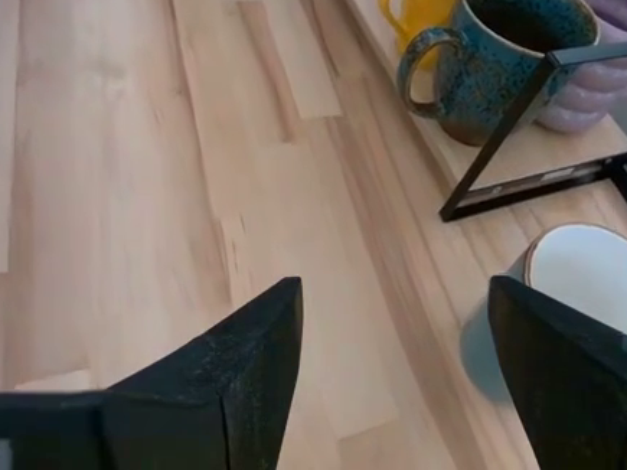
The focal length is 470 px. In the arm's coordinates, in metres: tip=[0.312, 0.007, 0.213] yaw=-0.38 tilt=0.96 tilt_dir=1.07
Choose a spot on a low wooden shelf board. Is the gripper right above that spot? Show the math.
Low wooden shelf board: pixel (532, 153)
Spot straight below the gripper: (311, 440)
Error right in the picture ≈ 0.176 m
Error up in the picture ≈ 0.225 m
Picture right, in the arm's axes = (cos(yaw), sin(yaw)) = (cos(-0.38), sin(-0.38)) = (0.929, -0.371)
Picture up, in the arm's axes = (-sin(yaw), cos(yaw)) = (0.371, 0.929)
Move = error right × picture right + error up × picture up = 0.176 × (0.929, -0.371) + 0.225 × (0.371, 0.929) = (0.247, 0.144) m
New position = tip + move = (0.312, 0.007) + (0.247, 0.144) = (0.559, 0.151) m
Distance to move = √(0.247² + 0.144²) = 0.286 m
Lined up (within 0.02 m)? 0.286 ≥ 0.02, so no
